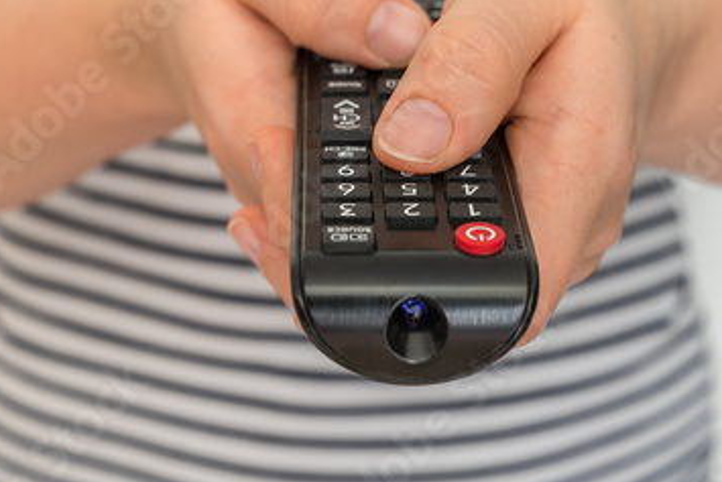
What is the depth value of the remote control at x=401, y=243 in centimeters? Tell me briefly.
About 34.4cm.
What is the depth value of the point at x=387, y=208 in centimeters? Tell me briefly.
About 35.4cm.
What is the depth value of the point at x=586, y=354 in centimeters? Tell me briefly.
About 51.0cm.
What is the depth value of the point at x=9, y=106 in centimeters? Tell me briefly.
About 46.4cm.
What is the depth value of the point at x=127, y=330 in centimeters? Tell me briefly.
About 50.7cm.
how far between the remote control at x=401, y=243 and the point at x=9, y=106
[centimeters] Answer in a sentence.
The distance is about 16.5cm.
